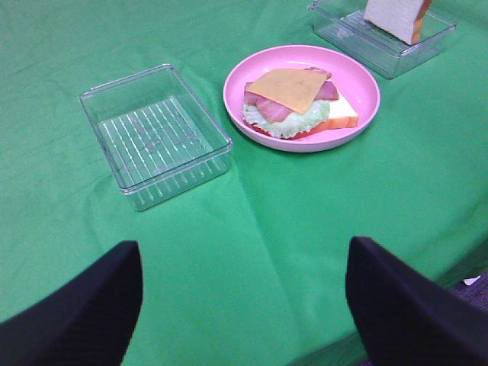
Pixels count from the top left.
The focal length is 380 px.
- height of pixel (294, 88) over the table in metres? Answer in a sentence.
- Its height is 0.046 m.
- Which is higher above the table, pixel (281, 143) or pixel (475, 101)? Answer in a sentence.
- Pixel (281, 143) is higher.
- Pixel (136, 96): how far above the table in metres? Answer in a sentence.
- Its height is 0.018 m.
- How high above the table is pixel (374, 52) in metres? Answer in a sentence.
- Its height is 0.027 m.
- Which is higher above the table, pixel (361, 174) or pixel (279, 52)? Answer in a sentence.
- Pixel (279, 52) is higher.
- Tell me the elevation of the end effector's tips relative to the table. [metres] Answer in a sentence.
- The tips are 0.243 m up.
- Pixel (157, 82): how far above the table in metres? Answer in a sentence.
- Its height is 0.029 m.
